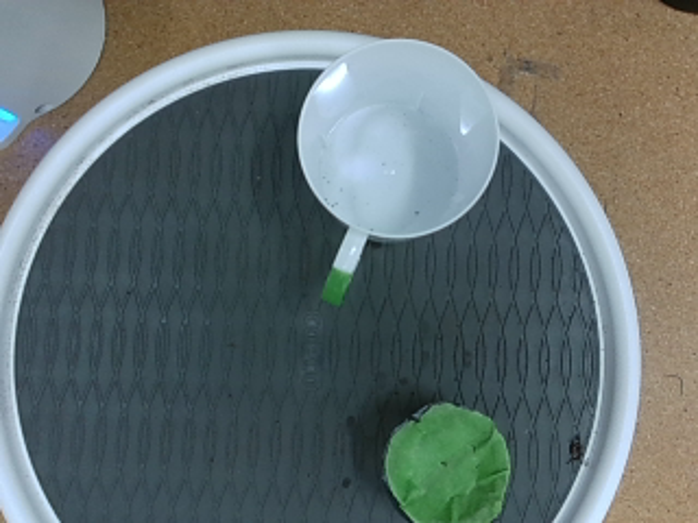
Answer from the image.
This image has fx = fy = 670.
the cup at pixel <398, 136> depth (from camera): 0.308 metres
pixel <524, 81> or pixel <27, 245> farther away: Pixel <524, 81>
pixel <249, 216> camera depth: 0.320 metres
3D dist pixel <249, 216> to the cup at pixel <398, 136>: 0.080 metres
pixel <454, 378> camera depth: 0.316 metres
